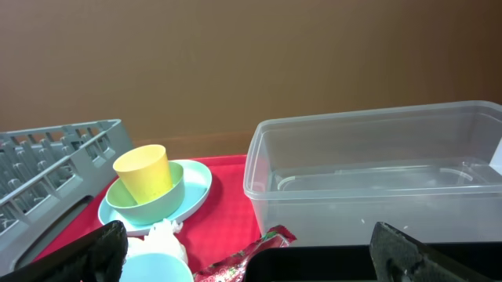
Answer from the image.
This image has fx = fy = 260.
The yellow cup measures 0.067 m across.
The yellow cup sits 0.358 m from the camera.
